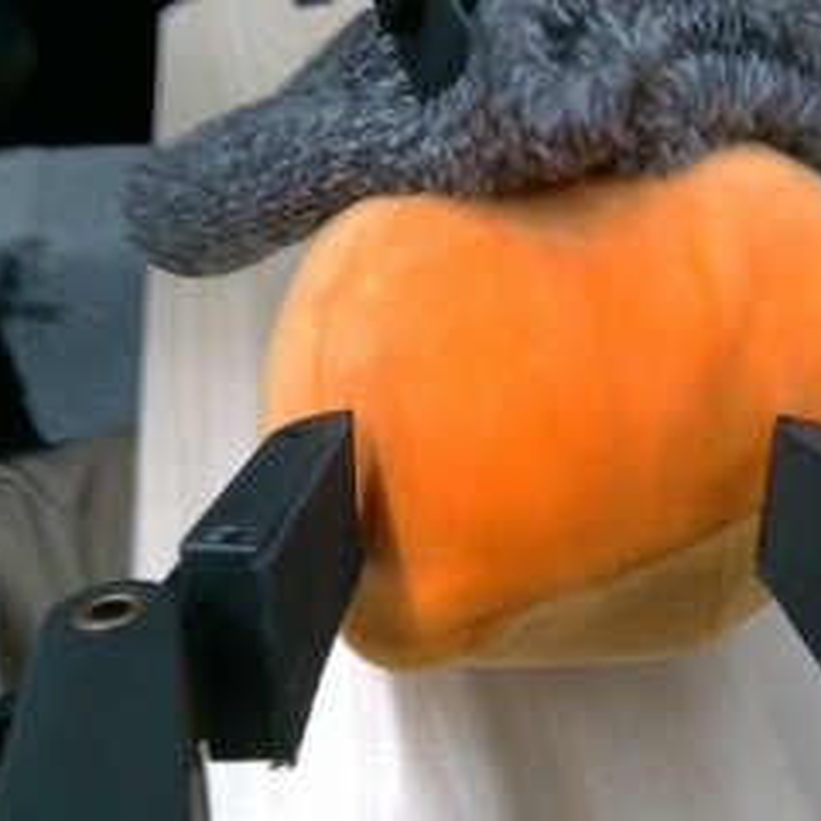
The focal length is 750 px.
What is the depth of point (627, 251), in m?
0.12
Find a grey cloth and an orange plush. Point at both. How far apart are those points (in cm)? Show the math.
Grey cloth: at (614, 87), depth: about 11.5 cm
Orange plush: at (566, 340), depth: about 11.6 cm
Offset in the image plane: about 4.0 cm
Depth offset = 11.6 - 11.5 = 0.1 cm
Total distance = sqrt(offset in the image plane^2 + depth offset^2) = sqrt(4.0^2 + 0.1^2) = 4.0 cm
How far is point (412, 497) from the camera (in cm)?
9.7
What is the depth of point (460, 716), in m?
0.18
